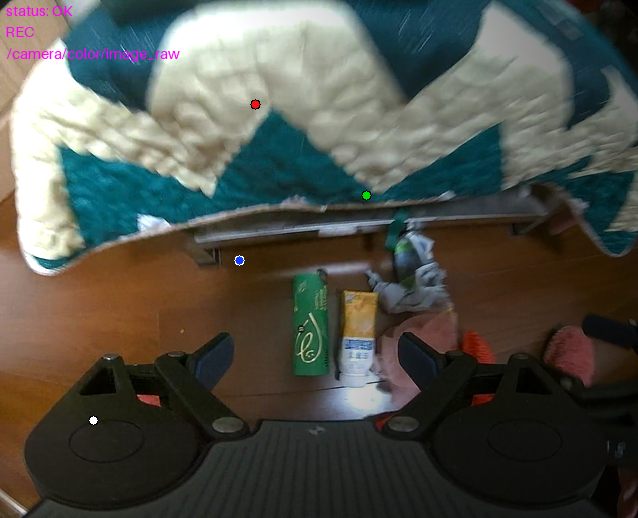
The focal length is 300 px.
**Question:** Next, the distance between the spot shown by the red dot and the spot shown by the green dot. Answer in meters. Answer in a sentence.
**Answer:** Taking depth into account, the spot shown by the red dot and the spot shown by the green dot are 0.127 meters apart.

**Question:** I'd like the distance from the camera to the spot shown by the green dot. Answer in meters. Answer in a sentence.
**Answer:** Seen from the camera, the spot shown by the green dot lies at a depth of 0.237 meters.

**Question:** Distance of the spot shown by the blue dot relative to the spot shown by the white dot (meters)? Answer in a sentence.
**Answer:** The distance separating the spot shown by the white dot and the spot shown by the blue dot is roughly 0.420 meters.

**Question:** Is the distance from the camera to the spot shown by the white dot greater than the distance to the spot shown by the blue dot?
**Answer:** No

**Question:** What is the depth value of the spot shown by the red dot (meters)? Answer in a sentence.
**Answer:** The camera is separated from the spot shown by the red dot by 0.135 meters.

